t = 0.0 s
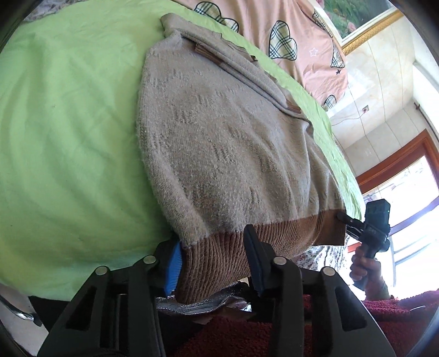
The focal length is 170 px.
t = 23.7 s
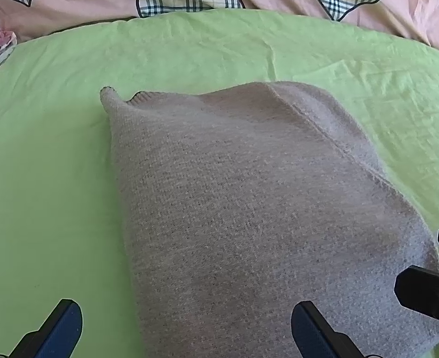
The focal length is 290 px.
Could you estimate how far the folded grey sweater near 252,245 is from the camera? Along the camera's viewing axis, the folded grey sweater near 252,245 is 15.8 centimetres out.
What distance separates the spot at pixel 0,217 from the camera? The scene depth at the spot at pixel 0,217 is 21.6 centimetres.
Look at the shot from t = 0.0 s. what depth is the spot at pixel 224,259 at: Measured from the camera, the spot at pixel 224,259 is 11.8 centimetres away.
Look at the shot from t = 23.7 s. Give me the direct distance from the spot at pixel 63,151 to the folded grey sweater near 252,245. The 3D distance between the spot at pixel 63,151 and the folded grey sweater near 252,245 comes to 22.7 centimetres.
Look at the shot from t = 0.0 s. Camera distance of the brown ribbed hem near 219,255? The z-distance from the camera to the brown ribbed hem near 219,255 is 11.5 centimetres.
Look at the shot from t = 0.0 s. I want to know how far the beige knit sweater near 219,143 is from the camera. The range from the camera to the beige knit sweater near 219,143 is 15.5 centimetres.
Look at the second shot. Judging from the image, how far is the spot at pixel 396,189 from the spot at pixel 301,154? The actual distance between the spot at pixel 396,189 and the spot at pixel 301,154 is close to 9.1 centimetres.
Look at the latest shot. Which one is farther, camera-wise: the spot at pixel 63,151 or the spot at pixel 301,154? Measured from the camera, the farther of the spot at pixel 63,151 and the spot at pixel 301,154 is the spot at pixel 63,151.
